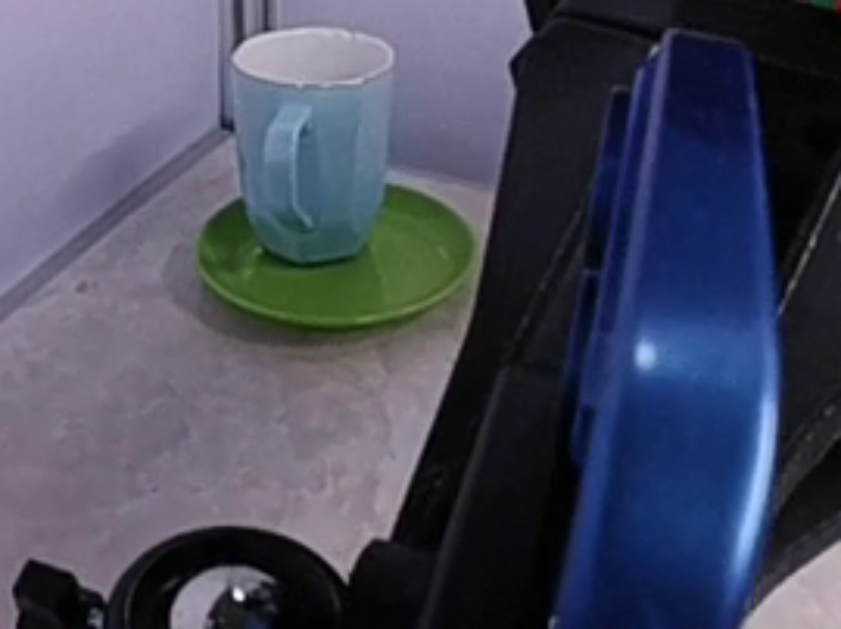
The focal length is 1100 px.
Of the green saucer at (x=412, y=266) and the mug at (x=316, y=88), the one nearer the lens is the mug.
